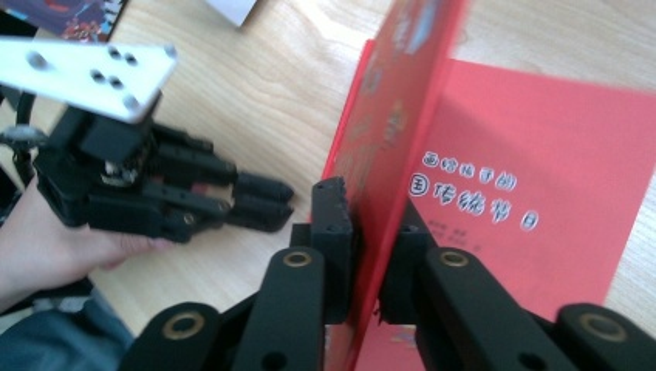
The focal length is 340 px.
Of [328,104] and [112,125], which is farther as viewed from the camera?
[328,104]

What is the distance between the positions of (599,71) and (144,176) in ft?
0.89

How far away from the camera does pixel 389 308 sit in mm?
79

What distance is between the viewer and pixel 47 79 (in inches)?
5.46

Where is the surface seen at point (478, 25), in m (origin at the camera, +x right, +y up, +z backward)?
(0.099, 0.104, -0.218)

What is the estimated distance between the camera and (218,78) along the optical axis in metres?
0.29

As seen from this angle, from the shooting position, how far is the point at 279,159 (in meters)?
0.26

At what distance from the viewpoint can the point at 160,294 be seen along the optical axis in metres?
0.29

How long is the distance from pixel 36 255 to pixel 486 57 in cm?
30.2

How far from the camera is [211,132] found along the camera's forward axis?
28.7cm

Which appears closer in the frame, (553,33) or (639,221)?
(639,221)

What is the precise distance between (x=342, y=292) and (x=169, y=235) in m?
0.14

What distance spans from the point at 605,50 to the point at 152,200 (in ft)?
0.88

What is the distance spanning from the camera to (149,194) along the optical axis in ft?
0.60

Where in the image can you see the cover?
[395, 132]

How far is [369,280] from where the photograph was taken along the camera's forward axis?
74mm

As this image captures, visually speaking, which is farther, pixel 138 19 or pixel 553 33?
pixel 138 19

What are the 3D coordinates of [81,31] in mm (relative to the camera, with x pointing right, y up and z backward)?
(-254, 159, -345)
